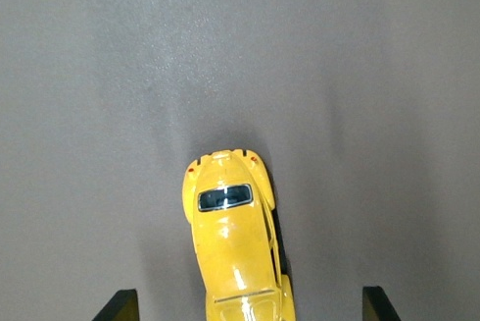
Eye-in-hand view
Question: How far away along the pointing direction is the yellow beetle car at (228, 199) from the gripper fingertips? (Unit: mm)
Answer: 28

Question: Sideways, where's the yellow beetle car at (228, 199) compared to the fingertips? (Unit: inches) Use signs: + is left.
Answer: +0.5

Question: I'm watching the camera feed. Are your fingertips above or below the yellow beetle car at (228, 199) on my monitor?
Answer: below

